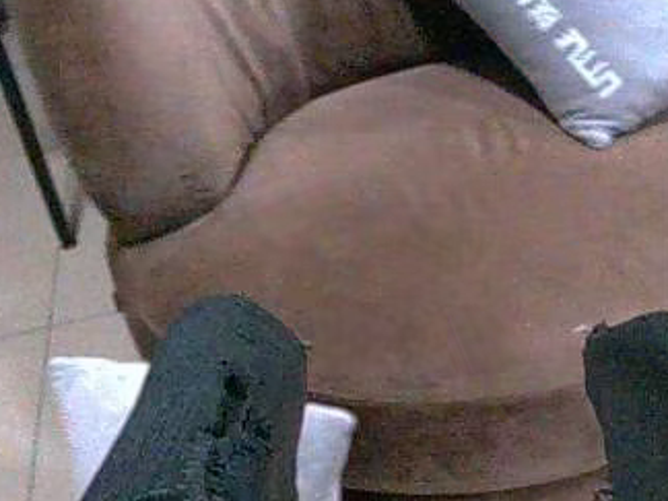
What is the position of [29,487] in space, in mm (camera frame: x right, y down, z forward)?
(-394, 308, 1096)

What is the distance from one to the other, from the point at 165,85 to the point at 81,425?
0.316 meters

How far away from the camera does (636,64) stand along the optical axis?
79.0cm

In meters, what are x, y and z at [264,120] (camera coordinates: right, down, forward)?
(-0.079, -0.149, 0.967)

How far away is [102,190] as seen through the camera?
79.5 centimetres

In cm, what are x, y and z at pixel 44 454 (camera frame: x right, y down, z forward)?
(-38.9, 27.5, 113.4)

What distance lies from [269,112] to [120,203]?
240 mm

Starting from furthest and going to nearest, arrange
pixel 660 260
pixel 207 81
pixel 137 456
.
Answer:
pixel 207 81, pixel 660 260, pixel 137 456

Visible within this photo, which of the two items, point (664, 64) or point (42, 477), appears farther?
point (42, 477)

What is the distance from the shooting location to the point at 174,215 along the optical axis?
832mm

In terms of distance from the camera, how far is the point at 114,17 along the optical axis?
2.481 ft

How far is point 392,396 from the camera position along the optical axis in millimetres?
672

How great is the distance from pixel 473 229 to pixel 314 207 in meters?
0.160

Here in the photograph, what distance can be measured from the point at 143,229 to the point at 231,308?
2.508ft

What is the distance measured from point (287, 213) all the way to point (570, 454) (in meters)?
0.345

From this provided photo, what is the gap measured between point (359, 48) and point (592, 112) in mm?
319

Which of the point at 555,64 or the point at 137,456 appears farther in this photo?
the point at 555,64

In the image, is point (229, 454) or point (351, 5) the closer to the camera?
point (229, 454)

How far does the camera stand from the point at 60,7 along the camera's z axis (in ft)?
2.447

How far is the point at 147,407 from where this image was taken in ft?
0.230

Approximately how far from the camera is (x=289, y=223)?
79.6 cm

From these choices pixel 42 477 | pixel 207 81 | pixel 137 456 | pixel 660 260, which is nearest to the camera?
pixel 137 456

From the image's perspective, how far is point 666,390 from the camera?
76mm
